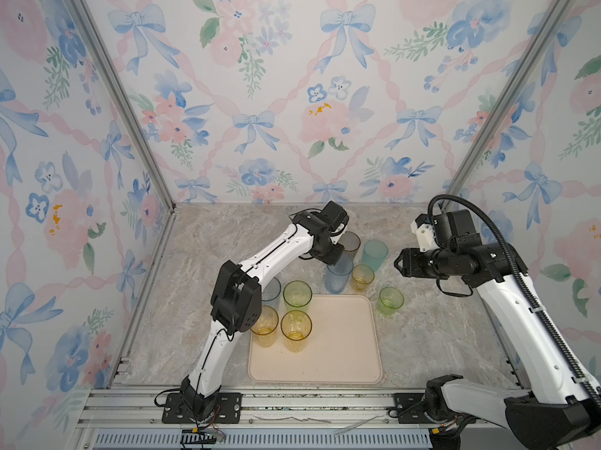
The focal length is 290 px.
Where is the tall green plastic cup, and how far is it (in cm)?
(300, 292), 80.8 cm
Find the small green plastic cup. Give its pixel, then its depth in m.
(390, 299), 0.951 m
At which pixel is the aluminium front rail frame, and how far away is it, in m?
(290, 418), 0.744 m
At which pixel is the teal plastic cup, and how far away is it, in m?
(375, 251), 0.970 m
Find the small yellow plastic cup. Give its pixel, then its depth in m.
(362, 275), 1.002 m
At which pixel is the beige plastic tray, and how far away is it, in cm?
(344, 346), 86.8 cm
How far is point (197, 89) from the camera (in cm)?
91.4
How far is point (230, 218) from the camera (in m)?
1.204
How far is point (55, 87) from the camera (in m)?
0.662
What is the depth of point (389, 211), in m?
1.238
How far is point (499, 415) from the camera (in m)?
0.495
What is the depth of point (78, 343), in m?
0.727
